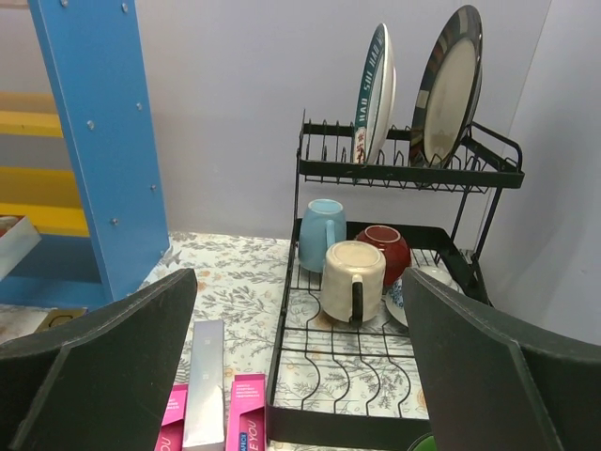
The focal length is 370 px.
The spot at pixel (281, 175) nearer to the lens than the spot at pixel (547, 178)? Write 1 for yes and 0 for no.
0

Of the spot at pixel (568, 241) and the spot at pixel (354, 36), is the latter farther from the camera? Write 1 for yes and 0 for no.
1

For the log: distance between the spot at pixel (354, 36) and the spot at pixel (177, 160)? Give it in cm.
39 centimeters

